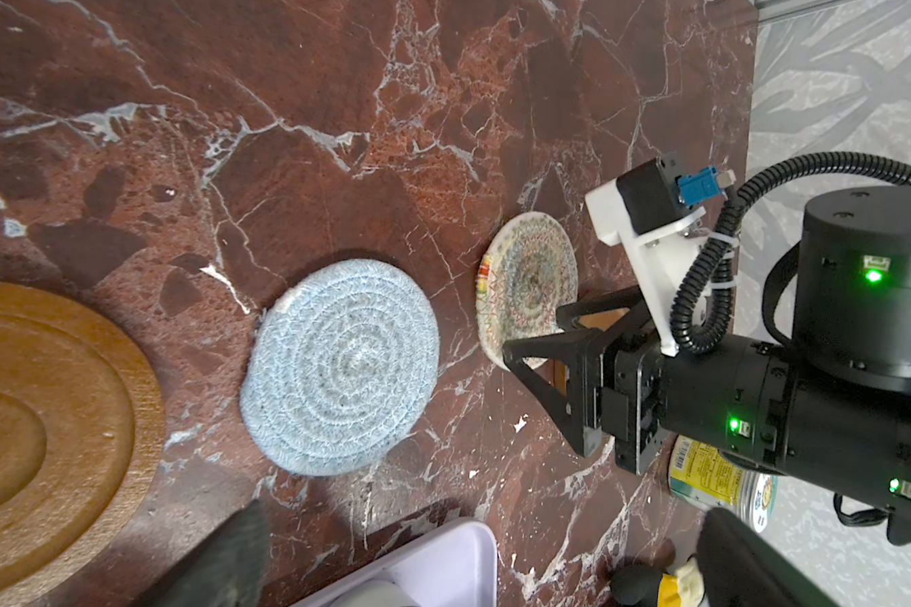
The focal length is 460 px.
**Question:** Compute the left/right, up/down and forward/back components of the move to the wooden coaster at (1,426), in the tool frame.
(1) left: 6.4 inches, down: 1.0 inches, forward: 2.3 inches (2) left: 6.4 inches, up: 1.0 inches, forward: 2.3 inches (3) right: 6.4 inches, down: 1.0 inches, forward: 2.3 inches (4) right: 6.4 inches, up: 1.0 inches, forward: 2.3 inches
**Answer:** 1

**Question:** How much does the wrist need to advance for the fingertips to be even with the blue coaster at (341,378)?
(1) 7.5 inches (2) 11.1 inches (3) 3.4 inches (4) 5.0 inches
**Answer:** 4

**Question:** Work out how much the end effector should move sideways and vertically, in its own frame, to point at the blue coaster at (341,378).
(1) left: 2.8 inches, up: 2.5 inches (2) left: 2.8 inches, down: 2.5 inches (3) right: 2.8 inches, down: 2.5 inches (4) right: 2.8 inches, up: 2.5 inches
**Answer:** 2

